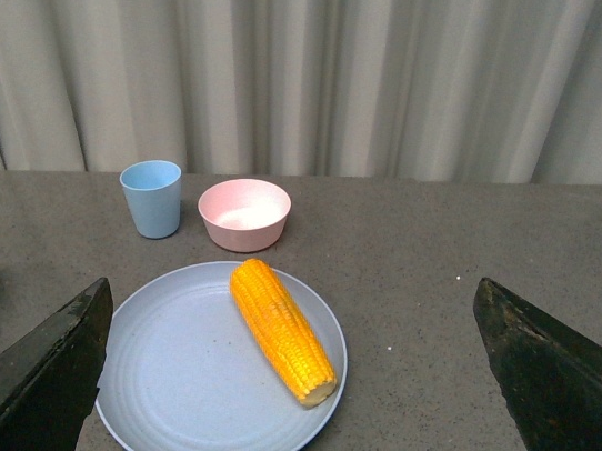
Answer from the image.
Q: vertical distance from gripper axis to the corn at 281,329 (end-effector frame)? (in metres)
A: 0.231 down
Q: How far does the hand need to go straight ahead to be even with the corn at 281,329? (in metres) Digits only.
A: 0.200
